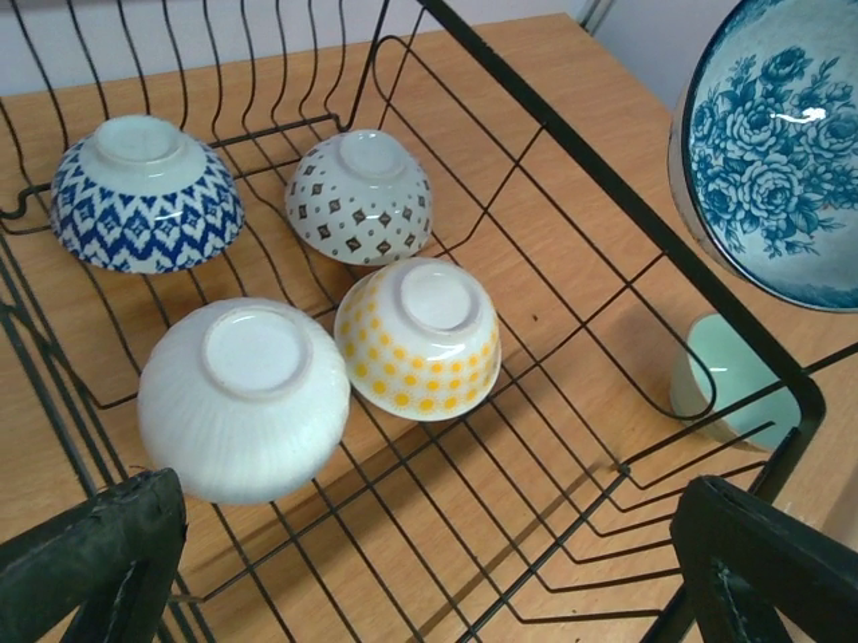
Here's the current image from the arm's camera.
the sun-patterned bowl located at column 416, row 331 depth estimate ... 317 millimetres
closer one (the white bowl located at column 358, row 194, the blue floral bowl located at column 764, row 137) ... the blue floral bowl
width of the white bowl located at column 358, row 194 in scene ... 107 millimetres
